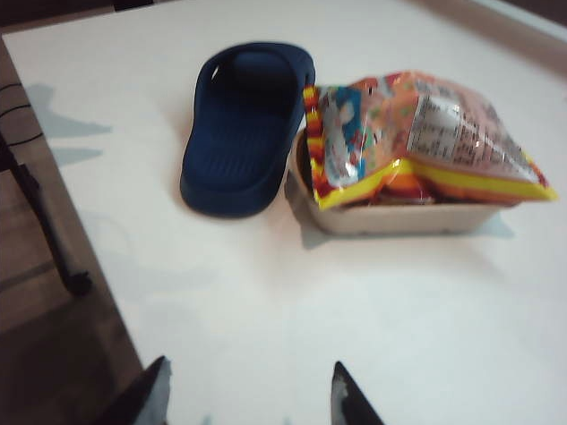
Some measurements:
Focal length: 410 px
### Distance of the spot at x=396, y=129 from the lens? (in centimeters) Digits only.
28.6

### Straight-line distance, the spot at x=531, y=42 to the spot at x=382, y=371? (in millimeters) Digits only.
592

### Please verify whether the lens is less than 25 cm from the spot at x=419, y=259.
no

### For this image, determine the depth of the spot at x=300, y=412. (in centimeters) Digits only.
24.8

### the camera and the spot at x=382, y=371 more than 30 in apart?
no

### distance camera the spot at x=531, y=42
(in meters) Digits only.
0.615

